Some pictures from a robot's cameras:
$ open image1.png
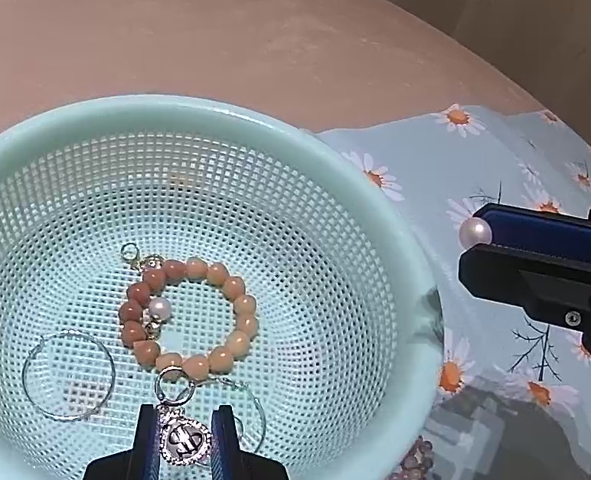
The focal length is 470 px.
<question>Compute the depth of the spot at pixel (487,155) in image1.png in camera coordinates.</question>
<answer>42.3 cm</answer>
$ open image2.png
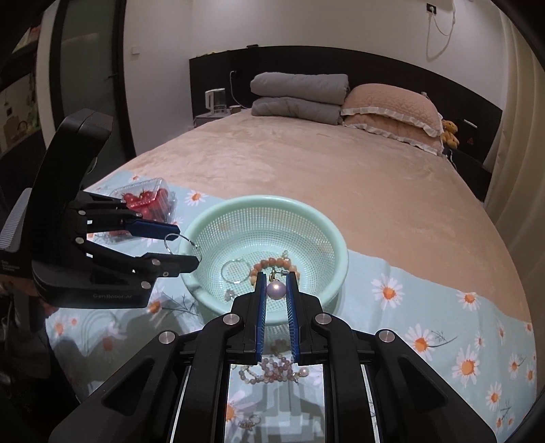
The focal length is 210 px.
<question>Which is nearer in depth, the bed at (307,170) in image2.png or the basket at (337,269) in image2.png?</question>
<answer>the basket</answer>
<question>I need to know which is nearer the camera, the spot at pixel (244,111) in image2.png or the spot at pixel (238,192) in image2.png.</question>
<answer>the spot at pixel (238,192) in image2.png</answer>
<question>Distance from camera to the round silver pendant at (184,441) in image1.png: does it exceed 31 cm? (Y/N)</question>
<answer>N</answer>
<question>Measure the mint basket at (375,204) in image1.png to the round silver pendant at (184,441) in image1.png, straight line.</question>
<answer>13.7 cm</answer>
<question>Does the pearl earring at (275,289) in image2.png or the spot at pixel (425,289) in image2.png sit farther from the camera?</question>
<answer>the spot at pixel (425,289) in image2.png</answer>
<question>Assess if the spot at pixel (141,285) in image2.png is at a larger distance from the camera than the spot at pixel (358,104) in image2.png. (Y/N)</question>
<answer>N</answer>
